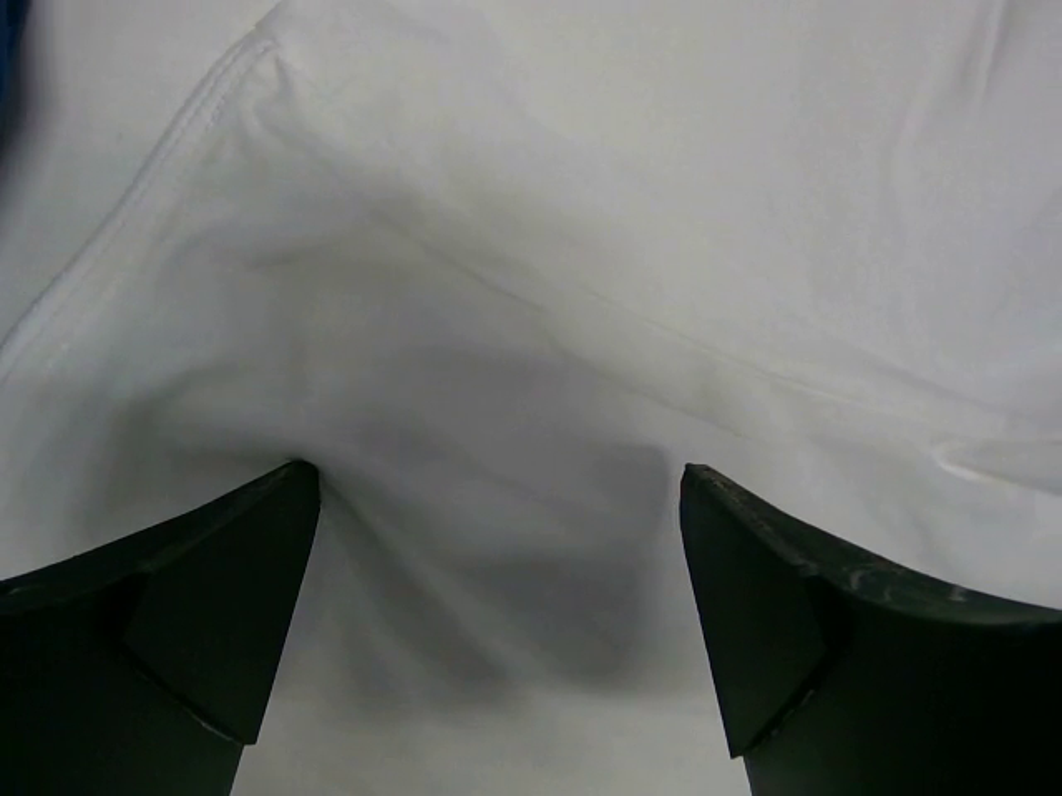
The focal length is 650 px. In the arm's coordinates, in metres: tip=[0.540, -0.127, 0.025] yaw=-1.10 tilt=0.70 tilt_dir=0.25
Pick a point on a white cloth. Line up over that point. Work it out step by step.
White cloth: at (548, 249)
Going straight down, the gripper lands at: (490, 467)
Offset right in the picture ≈ 0.014 m
Offset up in the picture ≈ 0.051 m
Picture right, in the arm's axes = (cos(yaw), sin(yaw)) = (cos(-1.10), sin(-1.10)) = (0.454, -0.891)
Picture up, in the arm's axes = (-sin(yaw), cos(yaw)) = (0.891, 0.454)
Move = offset right * picture right + offset up * picture up = 0.014 * (0.454, -0.891) + 0.051 * (0.891, 0.454) = (0.052, 0.011) m
Goal = tip + move = (0.540, -0.127) + (0.052, 0.011) = (0.592, -0.116) m
Length of the move = sqrt(0.052^2 + 0.011^2) = 0.053 m
Lined up before moving (within 0.02 m)? 0.053 >= 0.02, so no
